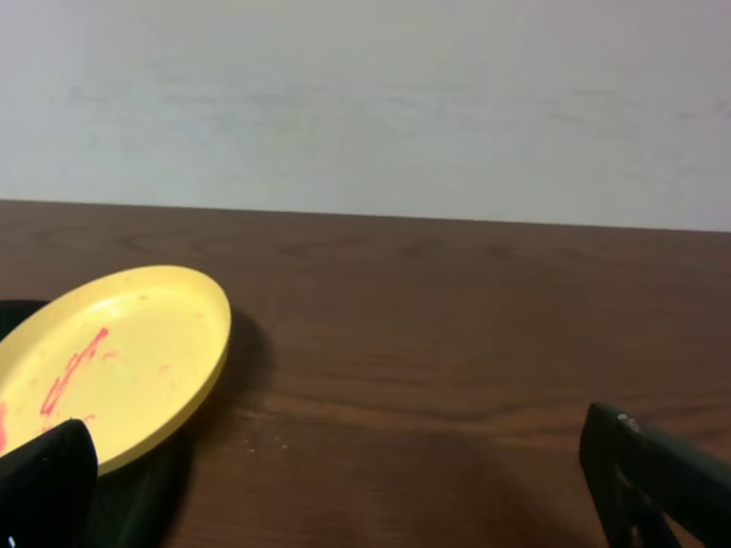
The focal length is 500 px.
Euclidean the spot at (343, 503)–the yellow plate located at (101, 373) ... 18.6cm
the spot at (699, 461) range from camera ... 7.3cm
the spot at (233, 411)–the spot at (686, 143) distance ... 54.8cm
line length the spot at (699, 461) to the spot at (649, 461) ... 0.7cm
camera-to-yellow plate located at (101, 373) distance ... 32.5cm
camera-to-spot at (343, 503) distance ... 27.7cm
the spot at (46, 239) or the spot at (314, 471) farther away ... The spot at (46, 239)
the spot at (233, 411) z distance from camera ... 33.3cm
